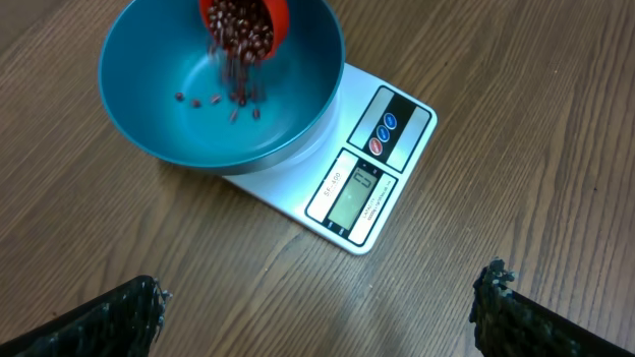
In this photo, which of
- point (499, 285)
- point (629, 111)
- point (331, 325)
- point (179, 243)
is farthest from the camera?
point (629, 111)

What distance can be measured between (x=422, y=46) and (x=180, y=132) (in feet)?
0.838

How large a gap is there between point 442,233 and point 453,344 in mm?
87

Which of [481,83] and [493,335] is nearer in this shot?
[493,335]

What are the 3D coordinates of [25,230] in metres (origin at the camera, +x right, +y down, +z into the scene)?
(-0.260, 0.046, 0.294)

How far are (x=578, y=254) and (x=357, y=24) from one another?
0.991 feet

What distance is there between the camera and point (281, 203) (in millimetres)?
272

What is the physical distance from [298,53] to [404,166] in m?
0.134

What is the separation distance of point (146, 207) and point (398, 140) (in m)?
0.234

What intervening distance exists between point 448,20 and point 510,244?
0.241 metres

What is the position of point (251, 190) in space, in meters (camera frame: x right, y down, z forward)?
(-0.055, 0.010, 0.278)

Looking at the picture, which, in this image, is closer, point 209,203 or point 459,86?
point 209,203

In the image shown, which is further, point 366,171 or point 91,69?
point 91,69

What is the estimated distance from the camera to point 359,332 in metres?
0.261

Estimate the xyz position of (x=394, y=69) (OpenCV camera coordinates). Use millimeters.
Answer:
(78, -111, 336)

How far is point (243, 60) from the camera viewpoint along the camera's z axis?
0.808 ft

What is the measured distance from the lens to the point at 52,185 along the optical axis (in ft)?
1.008

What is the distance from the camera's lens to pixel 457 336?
0.846 feet

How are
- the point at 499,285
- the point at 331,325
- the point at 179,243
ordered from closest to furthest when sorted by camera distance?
1. the point at 499,285
2. the point at 331,325
3. the point at 179,243

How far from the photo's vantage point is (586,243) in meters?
0.277

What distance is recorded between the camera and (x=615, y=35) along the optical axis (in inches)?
13.48

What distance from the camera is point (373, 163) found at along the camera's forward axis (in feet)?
0.937

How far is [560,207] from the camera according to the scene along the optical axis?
28.7cm
